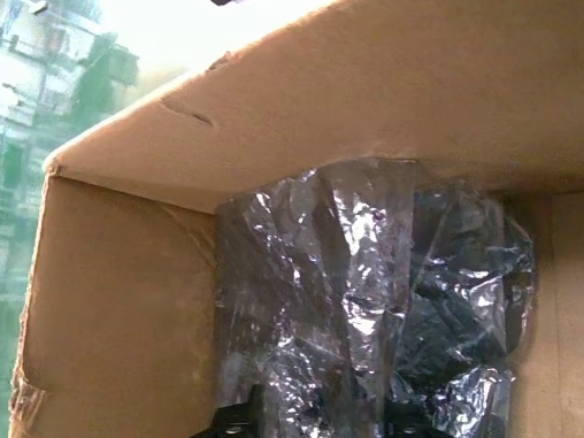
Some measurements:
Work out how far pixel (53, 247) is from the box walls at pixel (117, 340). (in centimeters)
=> Straight line: 5.8 cm.
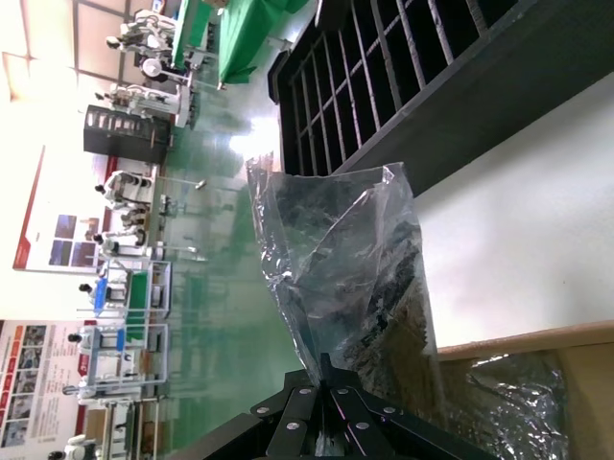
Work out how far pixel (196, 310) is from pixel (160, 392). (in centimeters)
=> Straight line: 208.5 cm.
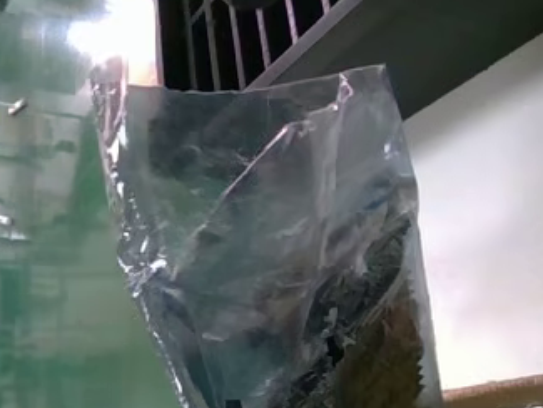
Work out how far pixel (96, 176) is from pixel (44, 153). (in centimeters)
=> Straight line: 109.0 cm.
